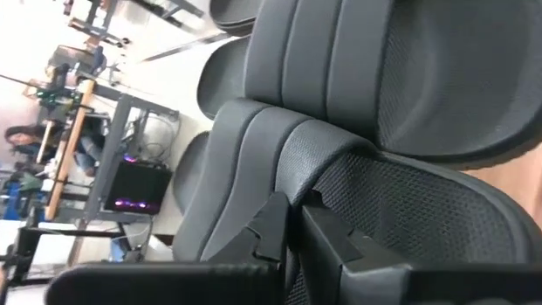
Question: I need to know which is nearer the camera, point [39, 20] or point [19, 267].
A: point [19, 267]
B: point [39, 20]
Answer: A

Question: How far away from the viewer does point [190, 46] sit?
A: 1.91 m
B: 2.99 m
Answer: B

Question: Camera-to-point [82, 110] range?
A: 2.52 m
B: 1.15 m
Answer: A

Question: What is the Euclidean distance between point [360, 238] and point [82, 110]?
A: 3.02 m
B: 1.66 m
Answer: A

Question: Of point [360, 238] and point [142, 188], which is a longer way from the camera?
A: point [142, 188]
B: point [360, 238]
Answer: A

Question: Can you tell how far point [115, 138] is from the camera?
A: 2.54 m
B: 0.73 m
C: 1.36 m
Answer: A

